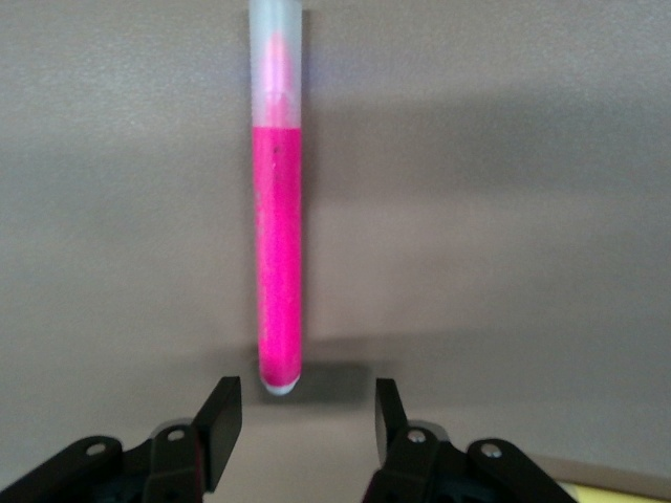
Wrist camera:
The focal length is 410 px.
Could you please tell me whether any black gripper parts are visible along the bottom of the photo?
Yes, there are.

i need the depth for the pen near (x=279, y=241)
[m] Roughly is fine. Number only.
0.13

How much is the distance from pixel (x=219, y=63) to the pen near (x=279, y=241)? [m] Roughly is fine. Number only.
0.06

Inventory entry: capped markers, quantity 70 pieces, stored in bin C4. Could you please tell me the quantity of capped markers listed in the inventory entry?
70 pieces

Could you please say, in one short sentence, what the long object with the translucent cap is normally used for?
It is normally used for marking or highlighting text on paper.

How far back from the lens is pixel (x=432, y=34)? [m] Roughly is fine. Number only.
0.12

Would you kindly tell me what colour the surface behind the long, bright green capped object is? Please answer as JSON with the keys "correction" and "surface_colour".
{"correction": "The long capped object is bright pink, not green.", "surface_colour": "grey"}

